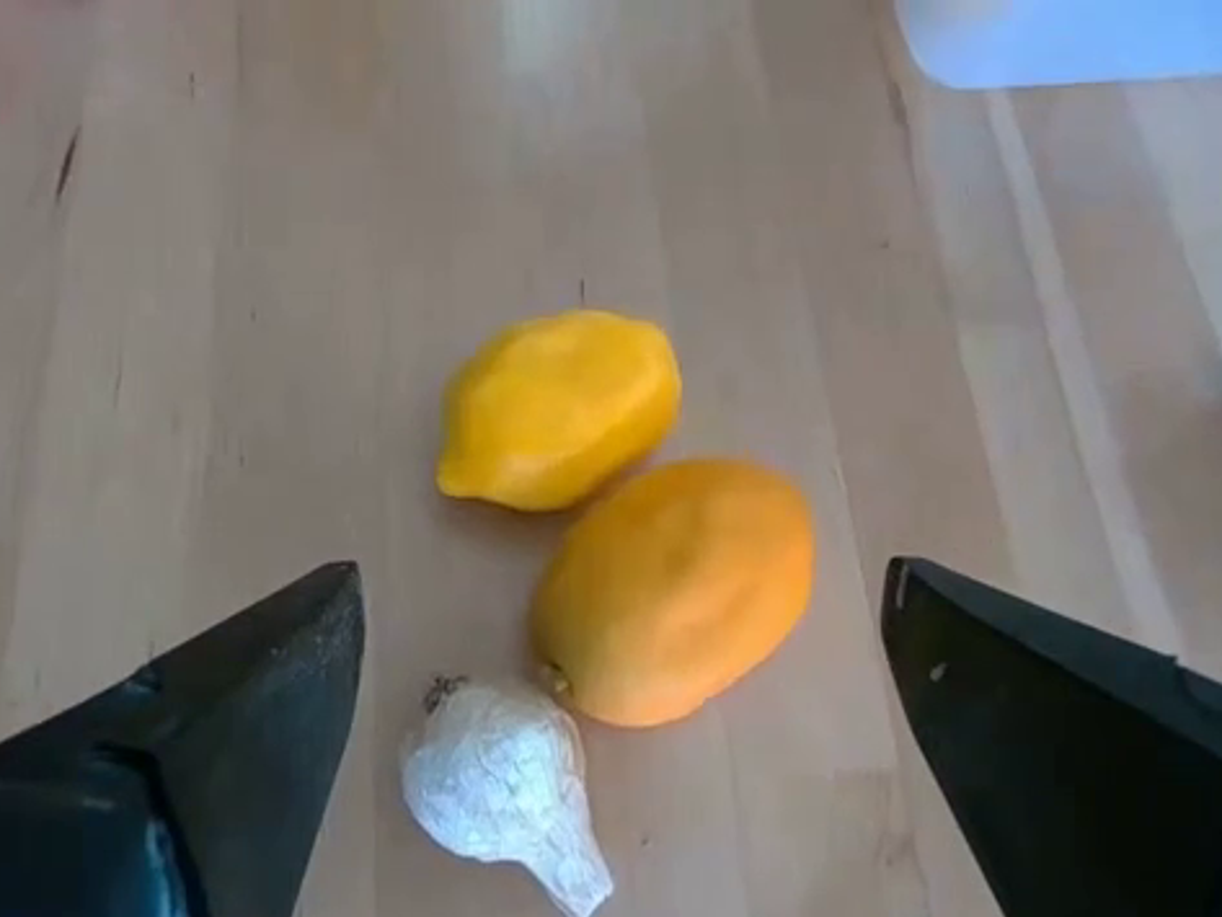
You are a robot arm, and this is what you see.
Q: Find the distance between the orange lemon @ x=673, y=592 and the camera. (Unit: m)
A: 0.184
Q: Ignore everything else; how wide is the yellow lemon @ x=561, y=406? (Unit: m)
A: 0.063
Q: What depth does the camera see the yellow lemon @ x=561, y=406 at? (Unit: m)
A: 0.207
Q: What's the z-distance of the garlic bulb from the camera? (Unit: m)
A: 0.181
